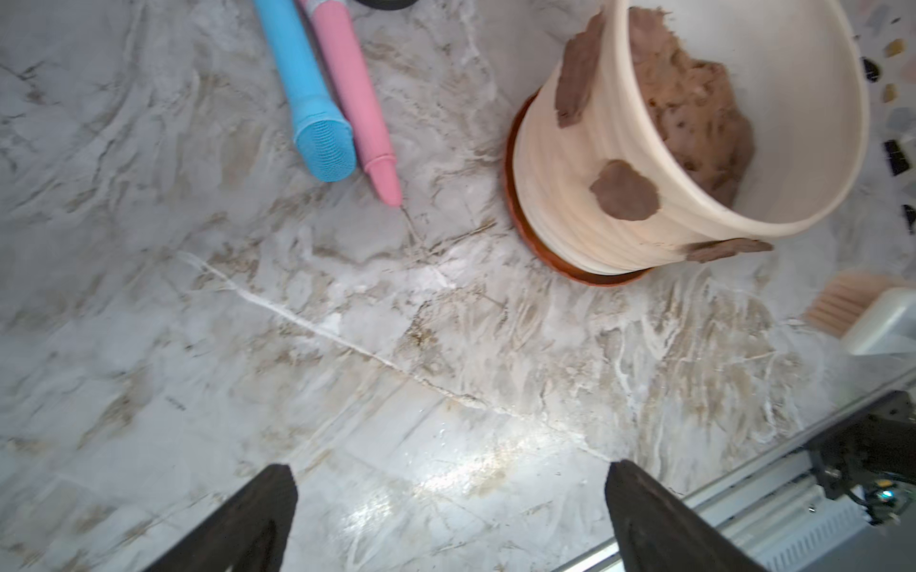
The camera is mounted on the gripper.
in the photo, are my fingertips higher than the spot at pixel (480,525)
yes
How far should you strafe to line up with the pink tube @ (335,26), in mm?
left by 101 millimeters
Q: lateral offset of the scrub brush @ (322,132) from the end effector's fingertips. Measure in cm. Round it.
left by 10 centimeters
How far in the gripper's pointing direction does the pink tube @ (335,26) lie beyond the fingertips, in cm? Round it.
29 centimeters
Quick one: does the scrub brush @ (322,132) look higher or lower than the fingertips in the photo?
higher
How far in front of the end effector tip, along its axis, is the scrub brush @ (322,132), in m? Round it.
0.23 meters
